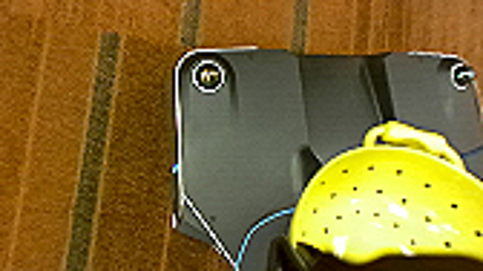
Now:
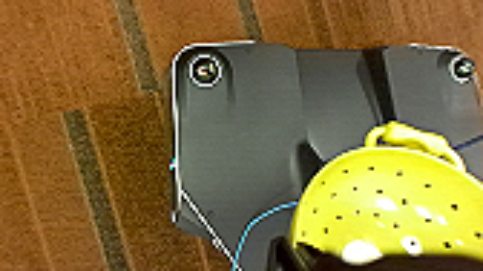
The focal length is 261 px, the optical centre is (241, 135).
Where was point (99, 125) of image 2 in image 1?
[128, 54]
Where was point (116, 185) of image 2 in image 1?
[119, 114]
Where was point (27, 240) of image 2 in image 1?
[15, 128]
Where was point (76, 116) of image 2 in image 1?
[112, 38]
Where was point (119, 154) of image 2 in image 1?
[134, 87]
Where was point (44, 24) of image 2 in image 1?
out of view
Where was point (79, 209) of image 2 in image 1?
[76, 120]
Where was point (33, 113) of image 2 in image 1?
[75, 19]
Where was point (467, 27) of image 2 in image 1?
out of view
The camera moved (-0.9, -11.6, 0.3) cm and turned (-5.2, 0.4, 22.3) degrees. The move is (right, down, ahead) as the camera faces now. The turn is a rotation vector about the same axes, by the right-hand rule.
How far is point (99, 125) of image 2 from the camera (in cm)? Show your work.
Match in image 1: (128, 54)
Lens distortion: small
Without the rotation = (128, 54) rotated by (5.2, -0.4, -22.3) degrees = (95, 79)
Shift in y = 79 - 125 = -46 px
Pixels from centre = 79 - 135 = -56 px
Depth = (focal length * move down - pixels from centre * move ahead) / shift = (261 * (-11.6) - (-56) * 0.3) / (-46) = (-3027.6 - (-16.8)) / (-46) = -3010.8 / (-46) = 65.5 cm
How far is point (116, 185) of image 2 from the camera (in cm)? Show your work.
Match in image 1: (119, 114)
Lens distortion: small
Without the rotation = (119, 114) rotated by (5.2, -0.4, -22.3) degrees = (113, 139)
Shift in y = 139 - 185 = -46 px
Pixels from centre = 139 - 135 = 4 px
Depth = (focal length * move down - pixels from centre * move ahead) / shift = (261 * (-11.6) - 4 * 0.3) / (-46) = (-3027.6 - 1.2) / (-46) = -3028.8 / (-46) = 65.8 cm
